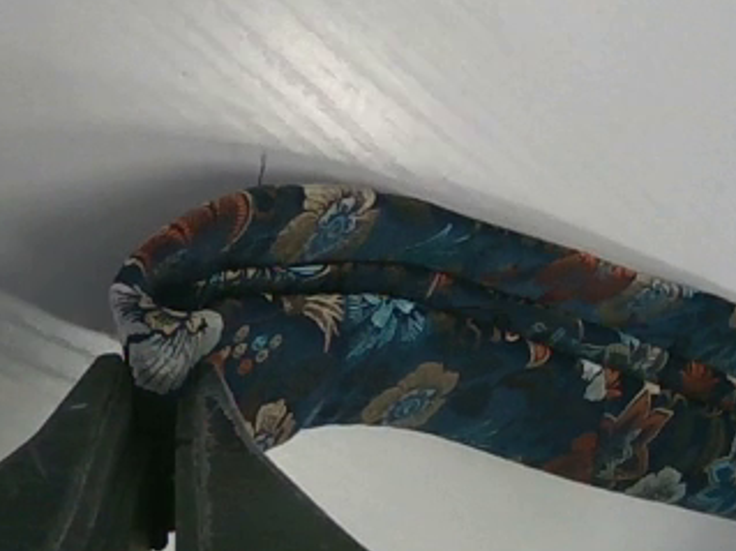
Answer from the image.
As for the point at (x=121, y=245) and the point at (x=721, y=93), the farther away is the point at (x=721, y=93).
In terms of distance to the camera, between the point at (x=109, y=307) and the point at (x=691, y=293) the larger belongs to the point at (x=691, y=293).
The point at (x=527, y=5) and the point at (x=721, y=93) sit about 72 mm from each other.
